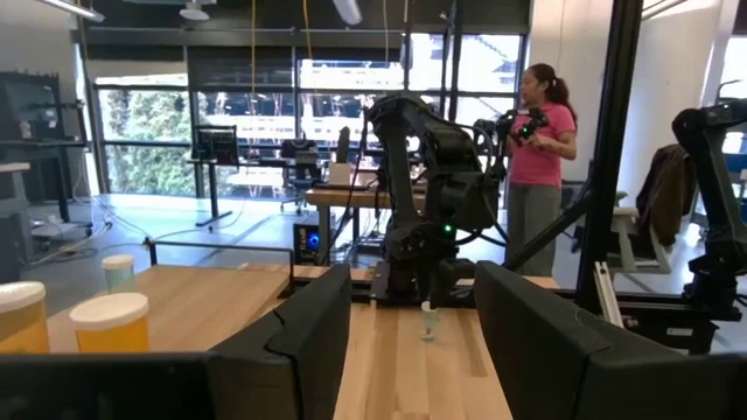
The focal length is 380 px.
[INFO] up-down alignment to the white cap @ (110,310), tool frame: Down: 0.094 m.
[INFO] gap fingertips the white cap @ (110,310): 0.246 m.
